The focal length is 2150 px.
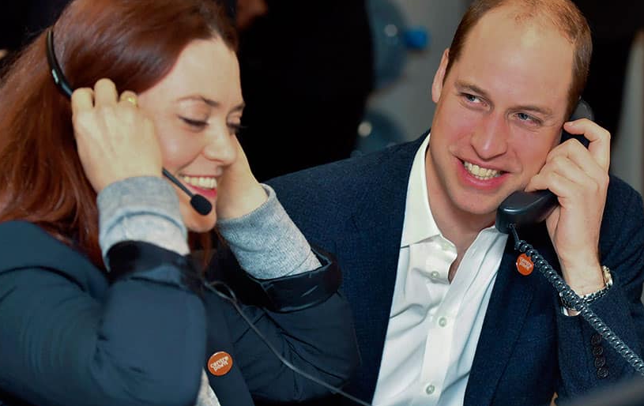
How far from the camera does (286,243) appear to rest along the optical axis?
8.89ft

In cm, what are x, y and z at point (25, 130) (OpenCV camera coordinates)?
(-33, -8, 237)

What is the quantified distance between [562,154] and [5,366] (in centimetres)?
139

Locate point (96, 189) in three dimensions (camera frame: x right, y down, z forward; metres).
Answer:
(-0.23, -0.01, 2.20)

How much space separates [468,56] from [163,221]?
4.22 ft

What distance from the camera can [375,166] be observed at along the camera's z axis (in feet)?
11.3

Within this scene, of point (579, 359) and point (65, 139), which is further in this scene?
point (579, 359)

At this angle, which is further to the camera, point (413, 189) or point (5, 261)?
point (413, 189)

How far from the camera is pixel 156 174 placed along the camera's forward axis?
2.18m

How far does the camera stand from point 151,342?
6.62 feet

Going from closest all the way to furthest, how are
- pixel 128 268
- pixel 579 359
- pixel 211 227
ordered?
pixel 128 268
pixel 211 227
pixel 579 359

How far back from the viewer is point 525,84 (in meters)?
3.22

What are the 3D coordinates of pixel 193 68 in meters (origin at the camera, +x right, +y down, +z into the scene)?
(-0.14, -0.15, 2.37)

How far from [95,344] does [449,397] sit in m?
1.40

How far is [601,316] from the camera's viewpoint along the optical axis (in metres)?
3.05

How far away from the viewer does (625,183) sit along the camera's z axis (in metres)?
3.57

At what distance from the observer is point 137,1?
2388mm

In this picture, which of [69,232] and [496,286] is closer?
[69,232]

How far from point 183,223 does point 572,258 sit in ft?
3.38

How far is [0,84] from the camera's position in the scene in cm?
267

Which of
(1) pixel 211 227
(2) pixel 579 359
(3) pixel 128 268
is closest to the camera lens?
(3) pixel 128 268

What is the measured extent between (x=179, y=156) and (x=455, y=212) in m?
1.06

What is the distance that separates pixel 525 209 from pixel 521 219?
16 mm
